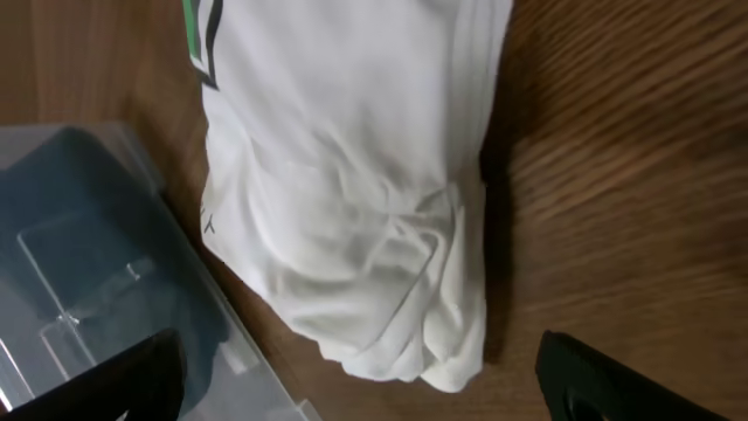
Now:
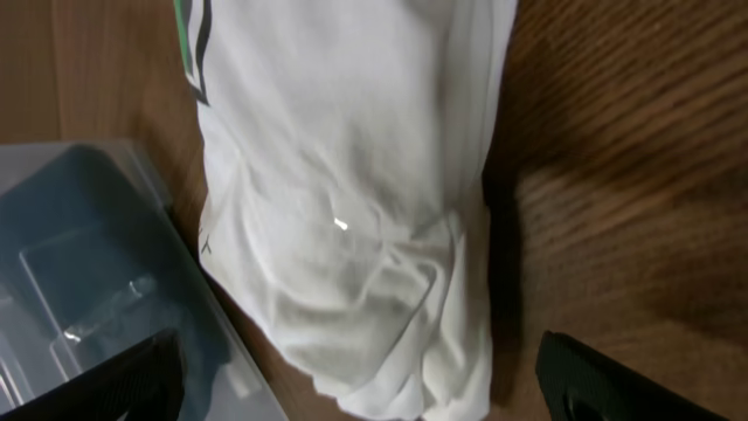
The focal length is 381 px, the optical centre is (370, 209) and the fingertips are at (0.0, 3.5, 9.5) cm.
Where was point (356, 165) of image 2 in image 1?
[367, 144]
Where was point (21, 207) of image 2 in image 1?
[16, 189]
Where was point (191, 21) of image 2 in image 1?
[201, 4]
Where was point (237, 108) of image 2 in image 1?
[248, 91]
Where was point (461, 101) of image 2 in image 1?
[463, 85]
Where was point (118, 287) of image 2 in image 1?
[116, 268]
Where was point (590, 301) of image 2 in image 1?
[573, 263]
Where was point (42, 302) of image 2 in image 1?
[44, 284]
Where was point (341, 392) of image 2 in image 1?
[348, 355]
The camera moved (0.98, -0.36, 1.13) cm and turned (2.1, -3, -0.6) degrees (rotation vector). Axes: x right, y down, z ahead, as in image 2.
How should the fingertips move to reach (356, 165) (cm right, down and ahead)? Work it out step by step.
Same point in image 1: (367, 144)
Lens distortion: small
Corrected for the turn = (367, 144) rotated by (-2.1, 3, 0.6) degrees = (388, 158)
Shift in x = 388 - 356 = 32 px
Pixels from centre = 388 - 370 = 18 px
Depth = (focal length · move right - pixels from centre · move ahead) / shift = (381 · 0.98 - 18 · 1.13) / 32 = (373.38 - 20.34) / 32 = 353.04 / 32 = 11.0 cm
Right of the camera = (x - centre x) · depth / focal length = (356 - 370) · 11.0 / 381 = -0.4 cm
Down from the camera = (y - centre y) · depth / focal length = (165 - 209) · 11.0 / 381 = -1.3 cm
Offset = (right, down, depth) - fingertips = (-0.4, -1.3, 11.0) - (0.0, 3.5, 9.5) = (-0.4, -4.8, 1.5) cm
Between the fingers? no
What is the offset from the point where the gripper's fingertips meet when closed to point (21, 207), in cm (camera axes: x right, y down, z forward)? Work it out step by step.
Same point in image 1: (16, 189)
Lens distortion: small
Corrected for the turn = (16, 189) rotated by (-2.1, 3, 0.6) degrees = (52, 200)
Shift in x = 52 - 21 = 31 px
Pixels from centre = 52 - 370 = -318 px
Depth = (focal length · move right - pixels from centre · move ahead) / shift = (381 · 0.98 - (-318) · 1.13) / 31 = (373.38 - (-359.34)) / 31 = 732.72 / 31 = 23.6 cm
Right of the camera ≈ -21.9 cm
Down from the camera ≈ -0.1 cm
Offset = (right, down, depth) - fingertips = (-21.9, -0.1, 23.6) - (0.0, 3.5, 9.5) = (-21.9, -3.6, 14.1) cm
Between the fingers? no
